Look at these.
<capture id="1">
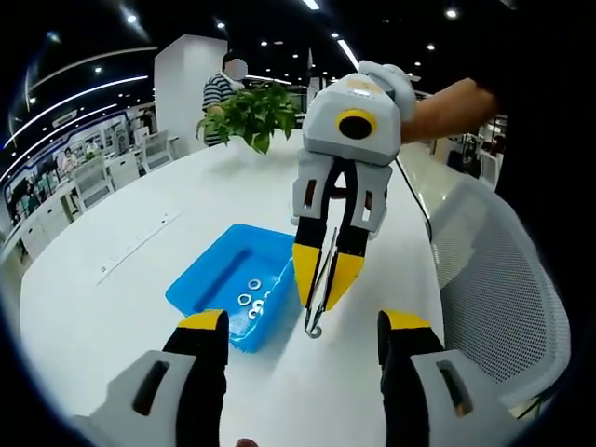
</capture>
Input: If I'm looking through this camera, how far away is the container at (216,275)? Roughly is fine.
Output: Around 27 cm
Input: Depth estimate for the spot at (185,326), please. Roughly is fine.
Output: Around 8 cm
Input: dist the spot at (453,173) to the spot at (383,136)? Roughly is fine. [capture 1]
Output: Around 500 cm
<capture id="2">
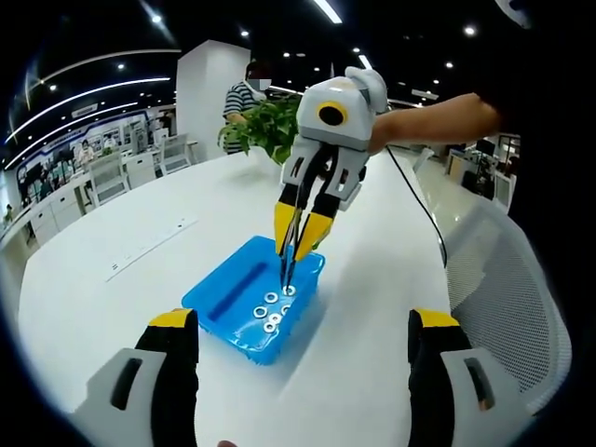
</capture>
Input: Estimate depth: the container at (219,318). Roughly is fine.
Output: Around 23 cm
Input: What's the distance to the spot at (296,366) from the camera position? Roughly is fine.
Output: Around 18 cm
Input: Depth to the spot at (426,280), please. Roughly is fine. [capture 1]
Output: Around 27 cm
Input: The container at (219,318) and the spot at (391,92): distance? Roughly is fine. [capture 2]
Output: Around 613 cm
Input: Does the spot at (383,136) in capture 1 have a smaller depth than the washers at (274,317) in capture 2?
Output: Yes
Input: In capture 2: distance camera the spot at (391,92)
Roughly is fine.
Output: Around 419 cm
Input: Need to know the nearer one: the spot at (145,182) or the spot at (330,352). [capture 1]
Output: The spot at (330,352)
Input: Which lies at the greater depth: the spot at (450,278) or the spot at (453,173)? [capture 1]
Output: The spot at (453,173)
